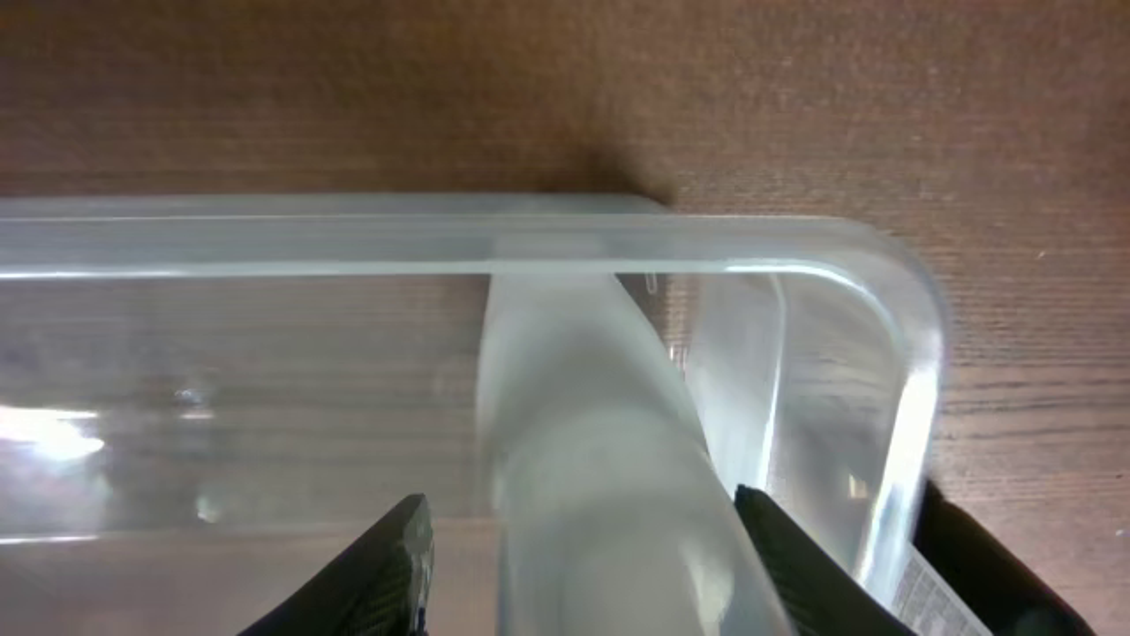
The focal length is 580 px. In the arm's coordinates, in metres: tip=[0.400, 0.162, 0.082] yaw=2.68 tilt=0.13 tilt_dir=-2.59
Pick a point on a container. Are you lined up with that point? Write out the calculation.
Container: at (241, 333)
Going straight down, the gripper lands at: (542, 337)
Gap right in the image ≈ -0.092 m
Gap up in the image ≈ 0.002 m
Image right, in the arm's axes = (cos(yaw), sin(yaw)) = (cos(2.68), sin(2.68)) = (-0.895, 0.445)
Image up, in the arm's axes = (-sin(yaw), cos(yaw)) = (-0.445, -0.895)
Move = gap right × image right + gap up × image up = -0.092 × (-0.895, 0.445) + 0.002 × (-0.445, -0.895) = (0.081, -0.043) m
Target = tip + move = (0.400, 0.162) + (0.081, -0.043) = (0.481, 0.119) m
Length of the move = √(0.081² + (-0.043)²) = 0.092 m
Lined up (within 0.02 m)? 0.092 ≥ 0.02, so no
